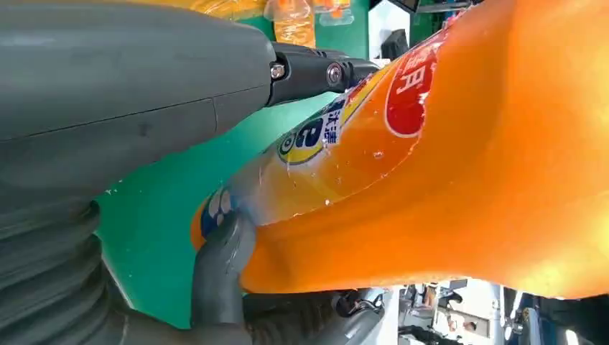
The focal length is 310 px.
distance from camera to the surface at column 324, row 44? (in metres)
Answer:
0.607 m
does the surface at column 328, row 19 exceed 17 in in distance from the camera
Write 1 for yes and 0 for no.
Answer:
1
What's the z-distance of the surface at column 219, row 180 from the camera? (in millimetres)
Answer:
396 mm
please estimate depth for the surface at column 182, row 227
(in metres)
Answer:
0.349 m
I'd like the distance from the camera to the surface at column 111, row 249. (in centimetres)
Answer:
28.0 cm
